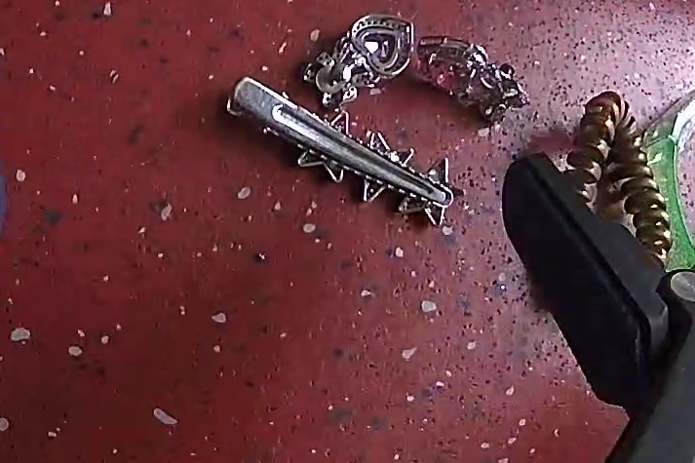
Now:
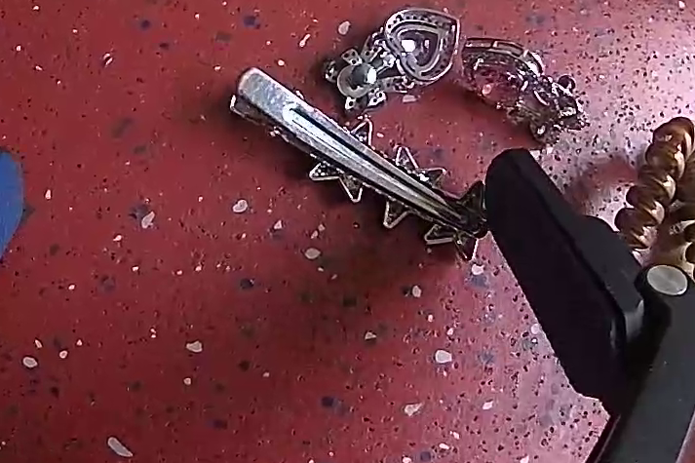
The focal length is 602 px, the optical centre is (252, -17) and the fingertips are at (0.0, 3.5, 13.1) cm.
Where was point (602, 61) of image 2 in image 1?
[536, 49]
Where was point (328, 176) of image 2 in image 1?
[314, 162]
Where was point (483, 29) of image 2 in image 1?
[433, 28]
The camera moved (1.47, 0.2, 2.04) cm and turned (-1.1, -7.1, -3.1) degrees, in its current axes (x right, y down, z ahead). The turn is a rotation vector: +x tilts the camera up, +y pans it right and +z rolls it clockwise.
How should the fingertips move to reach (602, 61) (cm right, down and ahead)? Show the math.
Same point in image 1: (536, 49)
Lens distortion: too large to triangulate
Depth ≈ 13.8 cm
Right of the camera ≈ 9.2 cm
Down from the camera ≈ 2.0 cm
Offset = (right, down, depth) - fingertips = (9.2, 2.0, 13.8) - (0.0, 3.5, 13.1) = (9.2, -1.5, 0.7) cm
Would closing now pinch that exact spot? no
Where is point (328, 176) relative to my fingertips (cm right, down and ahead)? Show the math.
Same point in image 1: (314, 162)
Lens distortion: small
Without the rotation = (314, 162) rotated by (1.1, 7.1, 3.1) degrees = (380, 158)
Parallax in x = 380 - 328 = 52 px
Pixels from centre = 380 - 252 = 128 px
Depth = (focal length · move right - pixels from centre · move ahead) / parallax = (602 · 1.47 - 128 · 2.04) / 52 = (884.94 - 261.12) / 52 = 623.82 / 52 = 12.0 cm
Right of the camera ≈ 1.6 cm
Down from the camera ≈ 4.0 cm
Offset = (right, down, depth) - fingertips = (1.6, 4.0, 12.0) - (0.0, 3.5, 13.1) = (1.6, 0.5, -1.1) cm
Would closing now pinch that exact spot? yes
